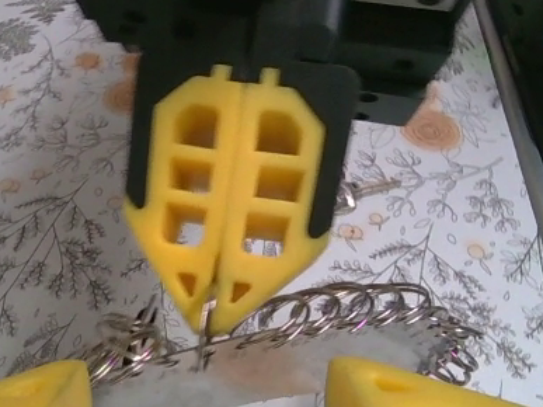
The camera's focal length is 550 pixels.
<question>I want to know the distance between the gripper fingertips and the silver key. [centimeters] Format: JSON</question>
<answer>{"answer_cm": 25.1}</answer>
